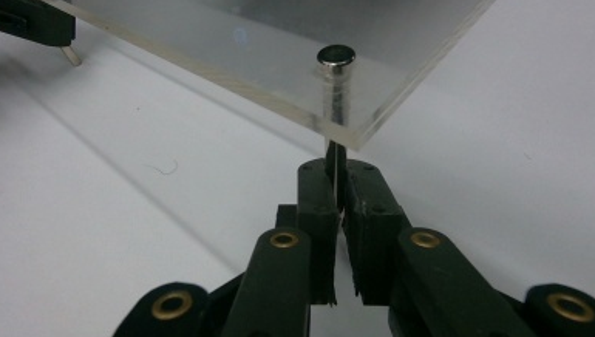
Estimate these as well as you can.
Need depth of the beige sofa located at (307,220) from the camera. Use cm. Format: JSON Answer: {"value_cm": null}
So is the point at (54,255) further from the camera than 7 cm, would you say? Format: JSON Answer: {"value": true}
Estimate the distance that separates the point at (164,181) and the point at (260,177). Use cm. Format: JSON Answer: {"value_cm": 4.6}
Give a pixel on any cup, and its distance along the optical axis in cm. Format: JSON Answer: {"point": null, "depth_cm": null}
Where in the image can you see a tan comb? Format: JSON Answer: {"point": null}
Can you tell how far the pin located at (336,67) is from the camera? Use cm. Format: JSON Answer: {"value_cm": 8.8}
